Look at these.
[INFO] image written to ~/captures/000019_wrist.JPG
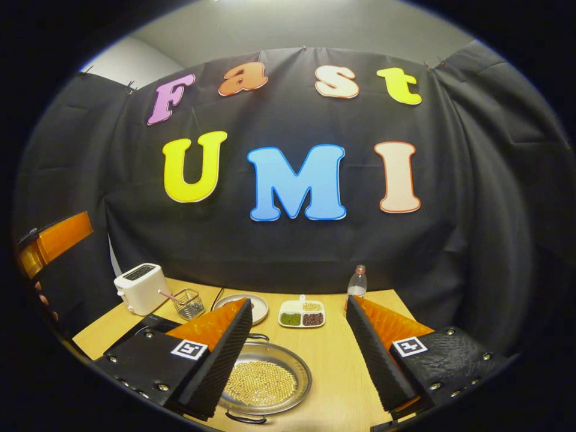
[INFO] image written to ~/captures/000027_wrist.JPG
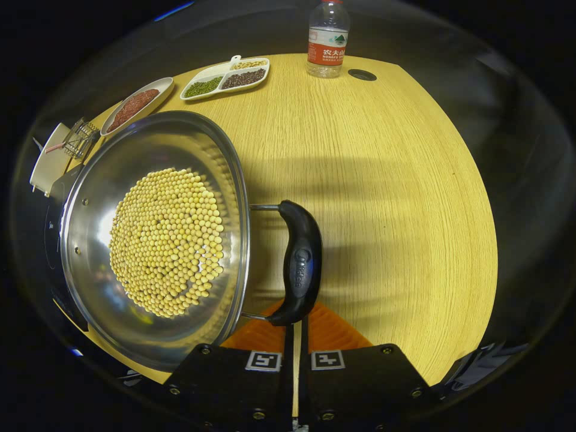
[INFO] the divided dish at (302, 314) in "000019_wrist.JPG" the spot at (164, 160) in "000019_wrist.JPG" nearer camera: The divided dish at (302, 314) in "000019_wrist.JPG".
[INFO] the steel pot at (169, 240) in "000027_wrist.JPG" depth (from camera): 17.0 centimeters.
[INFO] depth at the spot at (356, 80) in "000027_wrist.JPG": 23.9 centimeters.
